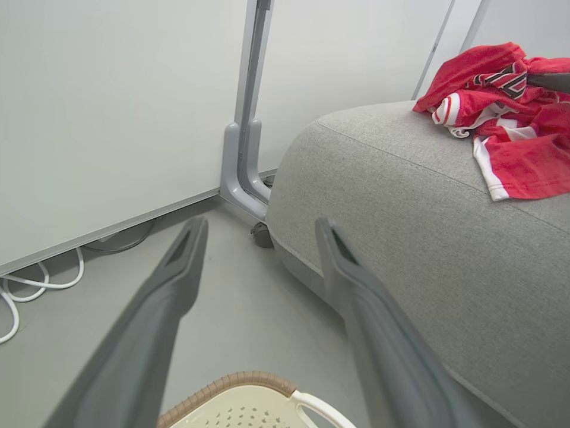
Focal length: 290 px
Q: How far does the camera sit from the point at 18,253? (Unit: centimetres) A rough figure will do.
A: approximately 42 cm
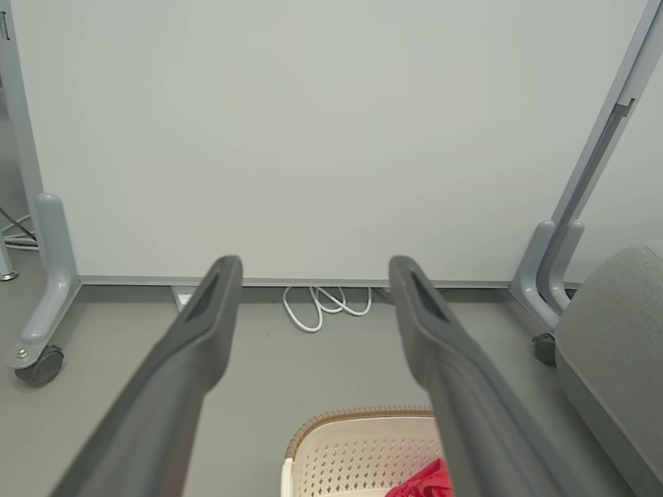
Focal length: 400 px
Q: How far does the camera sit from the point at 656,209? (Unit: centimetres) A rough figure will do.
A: approximately 88 cm
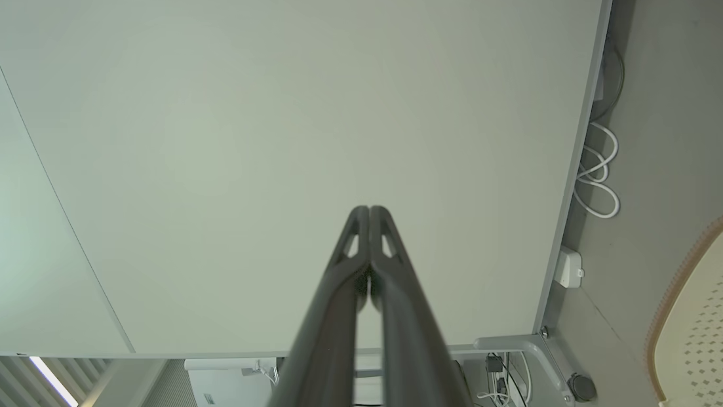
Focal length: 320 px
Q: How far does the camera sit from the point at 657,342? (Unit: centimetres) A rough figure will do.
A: approximately 39 cm
